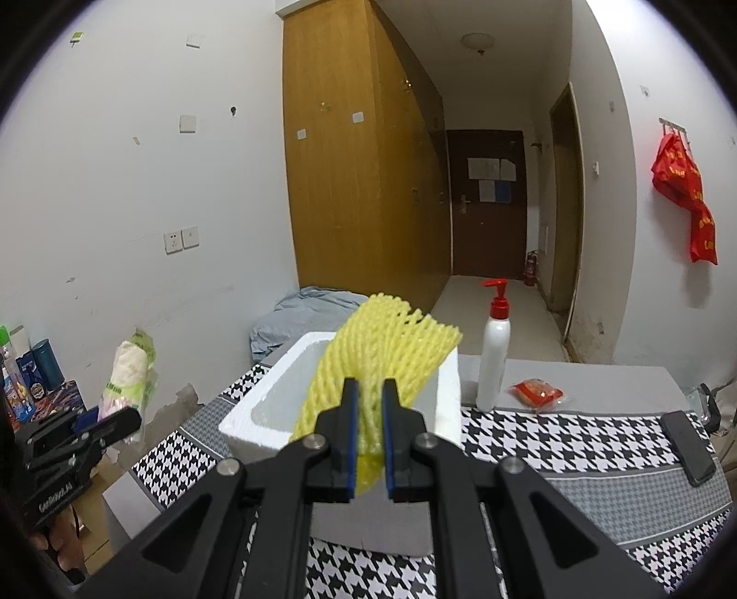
| farther of the spot at pixel (332, 398) and the spot at pixel (332, 144) | the spot at pixel (332, 144) |
| the spot at pixel (494, 317) camera distance | 36 centimetres |
| farther item, the spot at pixel (297, 221) vs the spot at pixel (200, 133) | the spot at pixel (297, 221) |
| the spot at pixel (166, 230) camera range | 90 centimetres |
| straight-line distance the spot at pixel (200, 133) to the spot at pixel (350, 226) | 94 centimetres |
| the spot at pixel (350, 226) depth | 149 centimetres |
| the spot at pixel (297, 221)–the spot at pixel (166, 230) distance | 84 centimetres |
